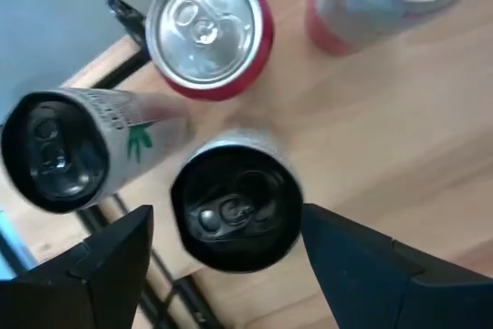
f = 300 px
<question>What is the full left/right, up/down, forward/back move of the jaws toward the red can located at (210, 36)?</question>
<answer>0.3 inches left, 2.6 inches up and 1.9 inches forward from the fingertips.</answer>
